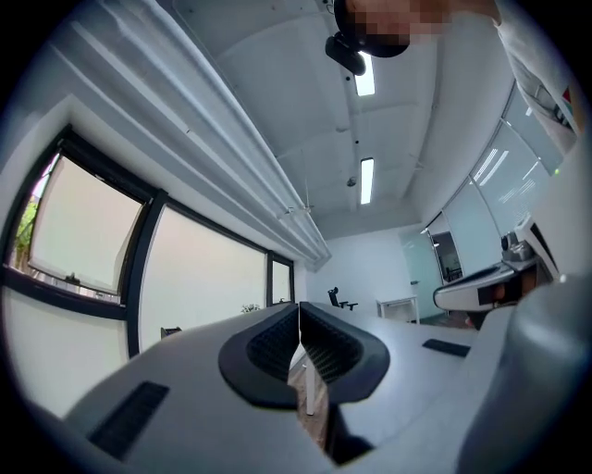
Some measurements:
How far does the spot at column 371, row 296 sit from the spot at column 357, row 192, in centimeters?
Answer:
About 257.5 centimeters, straight-line.
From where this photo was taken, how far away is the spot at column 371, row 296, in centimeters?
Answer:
I'd estimate 299.6 centimeters.
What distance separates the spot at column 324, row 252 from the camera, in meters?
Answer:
It's roughly 3.369 meters from the lens.
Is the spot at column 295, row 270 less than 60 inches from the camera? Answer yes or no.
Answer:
No
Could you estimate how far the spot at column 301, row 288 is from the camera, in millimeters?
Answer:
2779 millimeters.
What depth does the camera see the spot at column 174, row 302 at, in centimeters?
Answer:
82.8 centimeters or so.
